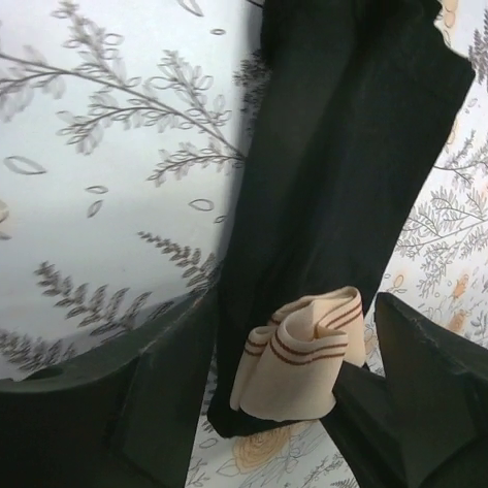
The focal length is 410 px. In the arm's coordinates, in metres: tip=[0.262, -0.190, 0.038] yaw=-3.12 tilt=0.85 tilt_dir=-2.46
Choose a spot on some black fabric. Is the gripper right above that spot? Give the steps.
Black fabric: pixel (366, 92)
Spot straight below the gripper: (270, 286)
Gap right in the image ~ 0.046 m
Gap up in the image ~ 0.071 m
Image right, in the arm's axes = (cos(yaw), sin(yaw)) = (cos(-3.12), sin(-3.12)) = (-1.000, -0.022)
Image up, in the arm's axes = (-sin(yaw), cos(yaw)) = (0.022, -1.000)
Move = gap right * image right + gap up * image up = 0.046 * (-1.000, -0.022) + 0.071 * (0.022, -1.000) = (-0.044, -0.072) m
Target = tip + move = (0.262, -0.190) + (-0.044, -0.072) = (0.218, -0.262) m
Length of the move = sqrt((-0.044)**2 + (-0.072)**2) = 0.084 m
Lined up (within 0.02 m)? 0.084 >= 0.02, so no
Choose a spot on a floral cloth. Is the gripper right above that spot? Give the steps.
Floral cloth: pixel (117, 108)
Spot straight below the gripper: (270, 286)
Gap right in the image ~ -0.046 m
Gap up in the image ~ 0.068 m
Image right, in the arm's axes = (cos(yaw), sin(yaw)) = (cos(-3.12), sin(-3.12)) = (-1.000, -0.022)
Image up, in the arm's axes = (-sin(yaw), cos(yaw)) = (0.022, -1.000)
Move = gap right * image right + gap up * image up = -0.046 * (-1.000, -0.022) + 0.068 * (0.022, -1.000) = (0.047, -0.067) m
Target = tip + move = (0.262, -0.190) + (0.047, -0.067) = (0.309, -0.257) m
Length of the move = sqrt(0.047**2 + (-0.067)**2) = 0.082 m
Lined up (within 0.02 m)? 0.082 >= 0.02, so no
